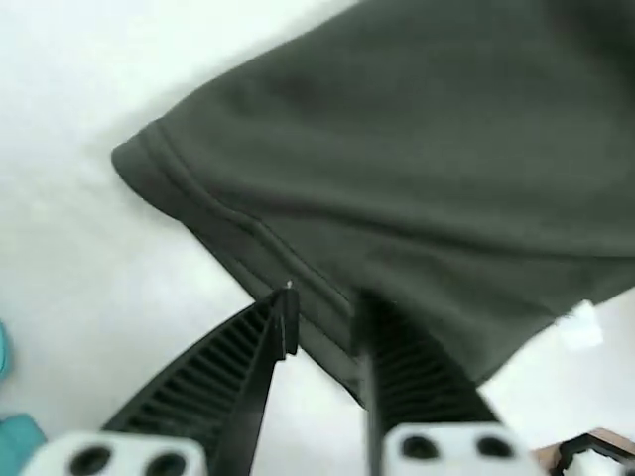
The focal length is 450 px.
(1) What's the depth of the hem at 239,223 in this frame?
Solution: about 16.2 cm
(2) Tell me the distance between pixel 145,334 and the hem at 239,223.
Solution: about 7.1 cm
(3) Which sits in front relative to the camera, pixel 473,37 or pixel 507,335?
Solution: pixel 473,37
